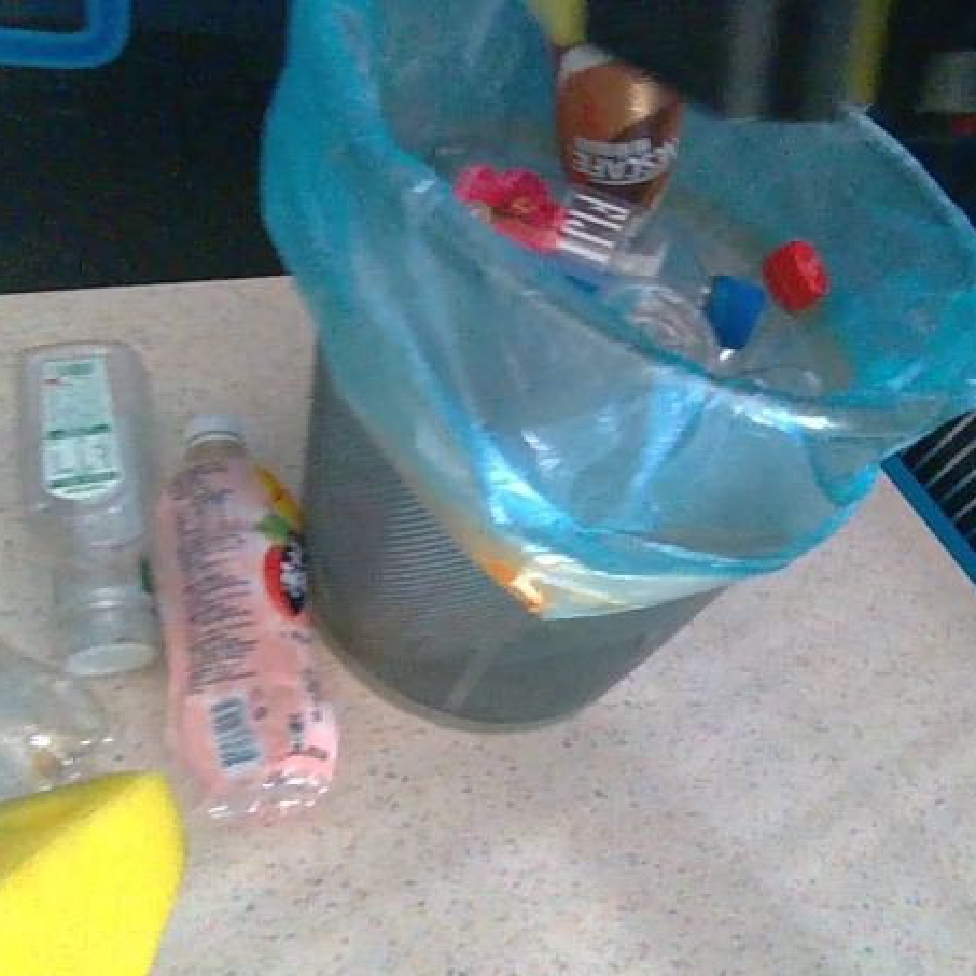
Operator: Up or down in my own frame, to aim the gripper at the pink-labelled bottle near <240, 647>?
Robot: down
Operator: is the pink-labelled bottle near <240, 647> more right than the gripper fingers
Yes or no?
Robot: no
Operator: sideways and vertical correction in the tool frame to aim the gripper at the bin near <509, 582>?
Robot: 2.2 centimeters left / 5.6 centimeters down
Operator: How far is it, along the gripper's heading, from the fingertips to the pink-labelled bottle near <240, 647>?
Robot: 23.1 centimeters
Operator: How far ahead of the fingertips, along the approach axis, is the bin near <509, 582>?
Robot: 14.2 centimeters
